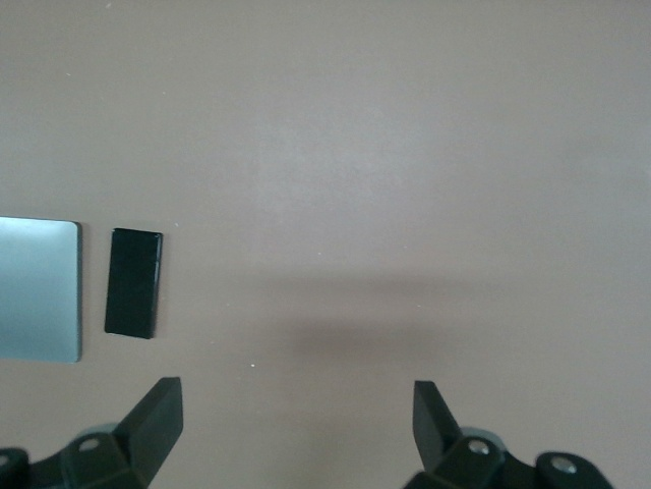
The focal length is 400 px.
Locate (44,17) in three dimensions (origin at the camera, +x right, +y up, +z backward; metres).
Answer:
(-0.399, 0.320, -0.549)

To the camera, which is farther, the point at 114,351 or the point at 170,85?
the point at 114,351

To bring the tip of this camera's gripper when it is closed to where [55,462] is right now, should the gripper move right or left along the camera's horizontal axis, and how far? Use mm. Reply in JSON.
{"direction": "left", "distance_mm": 62}

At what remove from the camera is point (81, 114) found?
55.9cm

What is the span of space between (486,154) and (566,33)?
0.19 meters

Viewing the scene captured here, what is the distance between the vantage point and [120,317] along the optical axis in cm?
58.0

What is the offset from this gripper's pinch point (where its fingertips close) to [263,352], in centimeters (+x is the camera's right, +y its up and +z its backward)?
(-8.4, -9.8, -41.6)

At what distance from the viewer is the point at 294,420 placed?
58.7 centimetres

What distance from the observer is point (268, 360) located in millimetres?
580

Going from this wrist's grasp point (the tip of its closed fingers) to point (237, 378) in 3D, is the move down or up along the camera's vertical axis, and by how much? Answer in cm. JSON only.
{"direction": "down", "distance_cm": 13.7}

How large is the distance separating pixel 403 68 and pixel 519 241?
0.29 meters

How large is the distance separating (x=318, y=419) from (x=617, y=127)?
23.21 inches

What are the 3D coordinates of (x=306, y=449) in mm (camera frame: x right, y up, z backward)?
(-32, -307, -590)

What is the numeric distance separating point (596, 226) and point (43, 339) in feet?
2.70

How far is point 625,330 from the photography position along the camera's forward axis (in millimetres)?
558

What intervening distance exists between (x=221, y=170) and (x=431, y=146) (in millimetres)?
298

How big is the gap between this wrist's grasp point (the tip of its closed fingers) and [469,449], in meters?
0.08

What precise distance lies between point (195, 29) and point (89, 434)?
1.873ft

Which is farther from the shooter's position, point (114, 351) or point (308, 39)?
point (114, 351)

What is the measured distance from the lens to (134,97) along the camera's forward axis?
0.55m

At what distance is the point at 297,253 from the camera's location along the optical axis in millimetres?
565

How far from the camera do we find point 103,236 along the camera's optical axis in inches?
22.63

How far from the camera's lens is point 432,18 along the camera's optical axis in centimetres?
53.0

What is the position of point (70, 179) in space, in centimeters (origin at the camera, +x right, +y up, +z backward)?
(-37.5, 9.6, -56.8)
